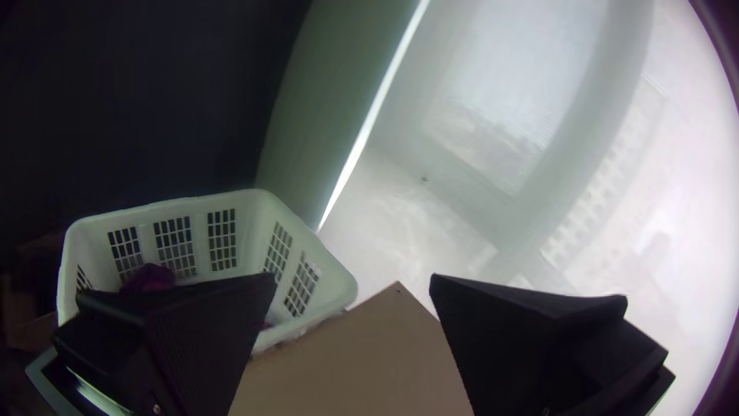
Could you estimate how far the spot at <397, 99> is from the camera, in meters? Maybe 0.669m.
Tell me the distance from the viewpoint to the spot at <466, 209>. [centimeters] About 58.9cm from the camera.
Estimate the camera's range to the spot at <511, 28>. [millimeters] I'd say 416mm.
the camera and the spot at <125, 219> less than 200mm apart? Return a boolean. False
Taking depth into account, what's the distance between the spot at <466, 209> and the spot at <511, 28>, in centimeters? Close to 45.9cm.
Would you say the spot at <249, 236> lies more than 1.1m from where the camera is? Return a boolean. False
